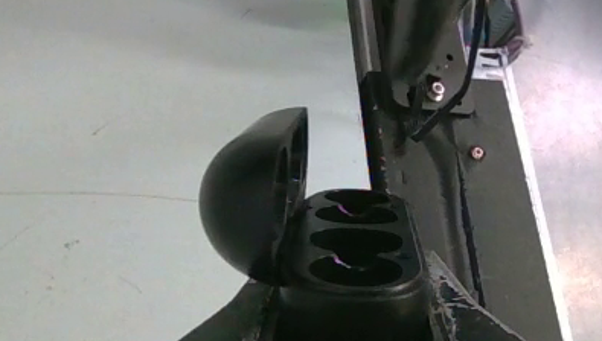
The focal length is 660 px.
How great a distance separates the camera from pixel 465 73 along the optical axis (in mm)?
503

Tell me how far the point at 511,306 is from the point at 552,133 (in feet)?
0.526

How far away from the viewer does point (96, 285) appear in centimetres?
36.3

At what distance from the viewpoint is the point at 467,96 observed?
1.622 feet

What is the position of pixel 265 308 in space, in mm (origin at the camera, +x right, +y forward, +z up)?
(-5, 103, -22)

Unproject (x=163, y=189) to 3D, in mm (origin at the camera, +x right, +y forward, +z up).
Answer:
(-80, 398, -11)

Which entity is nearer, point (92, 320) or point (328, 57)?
point (92, 320)

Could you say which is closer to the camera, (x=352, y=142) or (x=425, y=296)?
(x=425, y=296)

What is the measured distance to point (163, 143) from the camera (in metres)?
0.411

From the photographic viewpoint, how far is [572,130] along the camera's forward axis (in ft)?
1.716

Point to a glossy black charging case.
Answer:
[352,318]

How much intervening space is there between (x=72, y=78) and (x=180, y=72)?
65mm

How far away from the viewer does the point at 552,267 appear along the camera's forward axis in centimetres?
45.6

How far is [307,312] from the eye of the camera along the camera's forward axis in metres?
0.101

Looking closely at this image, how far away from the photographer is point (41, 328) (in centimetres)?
34.7

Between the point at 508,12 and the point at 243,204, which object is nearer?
the point at 243,204

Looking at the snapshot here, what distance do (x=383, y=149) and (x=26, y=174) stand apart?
224 millimetres

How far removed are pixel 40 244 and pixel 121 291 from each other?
1.94 inches
